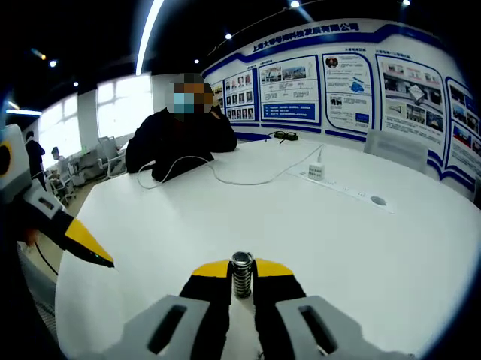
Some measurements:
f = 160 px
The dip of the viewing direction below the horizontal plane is 23°.
